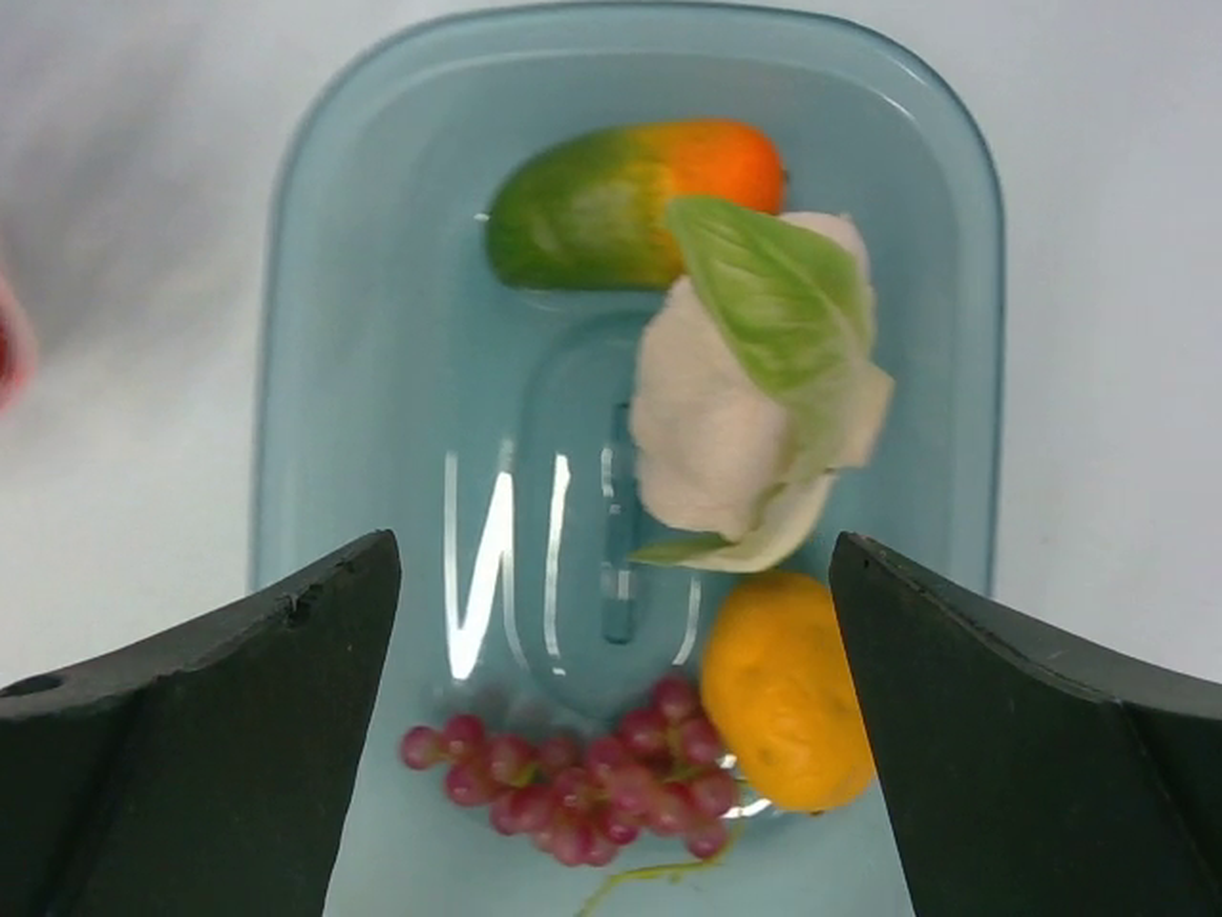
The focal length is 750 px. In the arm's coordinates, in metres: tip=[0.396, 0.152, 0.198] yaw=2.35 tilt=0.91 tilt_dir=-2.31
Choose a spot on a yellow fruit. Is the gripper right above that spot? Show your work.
Yellow fruit: pixel (778, 696)
Spot straight below the gripper: (647, 510)
Offset right in the picture ≈ 0.049 m
Offset up in the picture ≈ -0.065 m
Picture right, in the arm's axes = (cos(yaw), sin(yaw)) = (cos(2.35), sin(2.35)) = (-0.703, 0.711)
Picture up, in the arm's axes = (-sin(yaw), cos(yaw)) = (-0.711, -0.703)
Move = offset right × picture right + offset up × picture up = 0.049 × (-0.703, 0.711) + (-0.065) × (-0.711, -0.703) = (0.012, 0.081) m
Goal = tip + move = (0.396, 0.152) + (0.012, 0.081) = (0.408, 0.233) m
Length of the move = √(0.012² + 0.081²) = 0.082 m
Lined up (within 0.02 m)? 0.082 ≥ 0.02, so no
